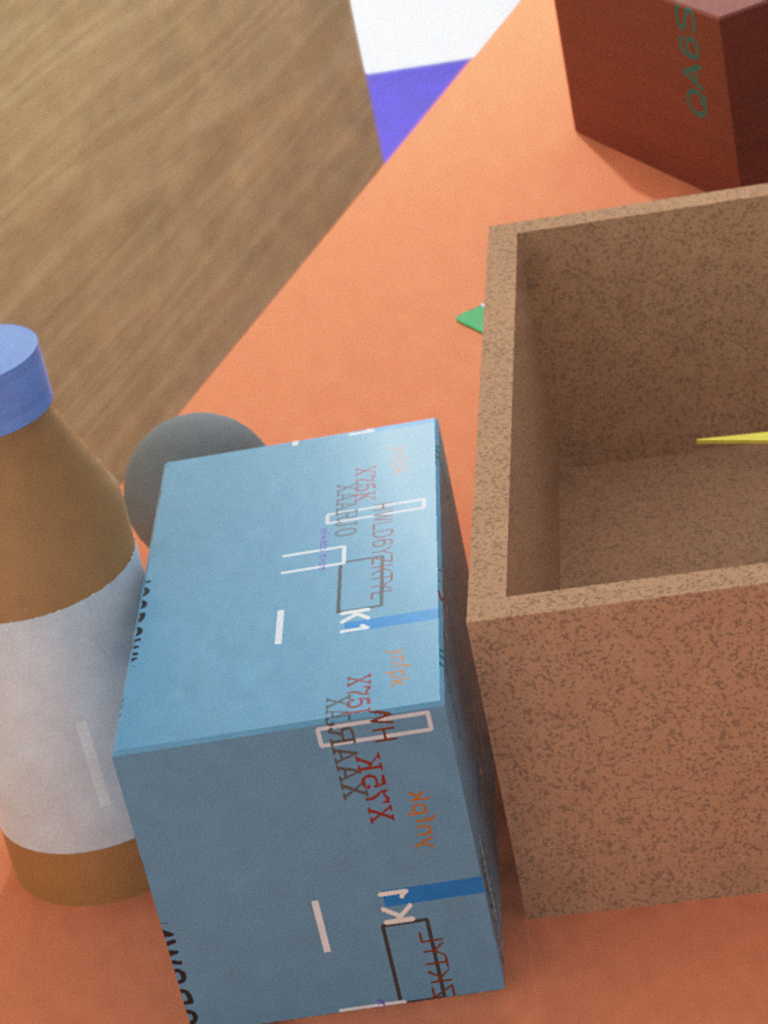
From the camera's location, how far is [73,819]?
556 mm

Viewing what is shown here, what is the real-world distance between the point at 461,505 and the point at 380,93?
3.037 metres

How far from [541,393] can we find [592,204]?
0.692ft

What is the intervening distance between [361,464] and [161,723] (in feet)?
0.337

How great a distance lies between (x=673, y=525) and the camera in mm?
660

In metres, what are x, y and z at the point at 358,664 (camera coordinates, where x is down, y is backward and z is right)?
(0.030, -0.498, -0.005)

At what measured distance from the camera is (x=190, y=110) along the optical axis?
149.9 centimetres

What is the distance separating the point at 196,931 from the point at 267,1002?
0.023 metres

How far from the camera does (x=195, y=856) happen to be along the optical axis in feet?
1.637

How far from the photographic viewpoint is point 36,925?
56.5cm

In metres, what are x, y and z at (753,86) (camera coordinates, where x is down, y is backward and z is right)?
(-0.139, -0.821, 0.120)

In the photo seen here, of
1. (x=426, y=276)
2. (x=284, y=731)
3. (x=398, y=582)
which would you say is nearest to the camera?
(x=284, y=731)

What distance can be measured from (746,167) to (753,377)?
17.0 centimetres

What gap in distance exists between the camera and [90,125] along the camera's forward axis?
1.386 m

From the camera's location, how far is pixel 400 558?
1.746ft

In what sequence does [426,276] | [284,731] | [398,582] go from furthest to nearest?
[426,276] > [398,582] > [284,731]

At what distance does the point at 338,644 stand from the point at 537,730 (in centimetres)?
4.4

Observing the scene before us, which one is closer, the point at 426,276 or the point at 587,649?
the point at 587,649

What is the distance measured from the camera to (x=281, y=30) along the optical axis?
1619 millimetres

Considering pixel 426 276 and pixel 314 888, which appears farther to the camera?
pixel 426 276

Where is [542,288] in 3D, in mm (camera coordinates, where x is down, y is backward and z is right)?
(-60, -672, 42)

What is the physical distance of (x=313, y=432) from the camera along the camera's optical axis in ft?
2.476

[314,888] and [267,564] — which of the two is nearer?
[314,888]
